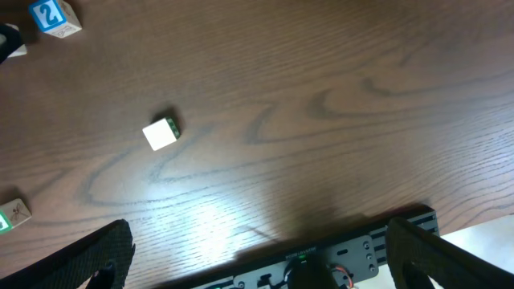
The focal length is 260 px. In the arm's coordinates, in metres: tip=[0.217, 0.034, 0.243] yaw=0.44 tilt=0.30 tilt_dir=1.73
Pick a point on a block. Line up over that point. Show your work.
Block: pixel (161, 132)
Going straight down, the gripper lands at: (239, 142)
Gap right in the image ≈ -0.093 m
Gap up in the image ≈ 0.017 m
Image right, in the arm's axes = (cos(yaw), sin(yaw)) = (cos(0.44), sin(0.44)) = (0.905, 0.426)
Image up, in the arm's axes = (-sin(yaw), cos(yaw)) = (-0.426, 0.905)
Move = gap right * image right + gap up * image up = -0.093 * (0.905, 0.426) + 0.017 * (-0.426, 0.905) = (-0.091, -0.024) m
New position = tip + move = (0.217, 0.034) + (-0.091, -0.024) = (0.126, 0.010) m
Distance to move = sqrt((-0.091)^2 + (-0.024)^2) = 0.094 m
Lined up already (within 0.02 m)? 0.094 >= 0.02, so no
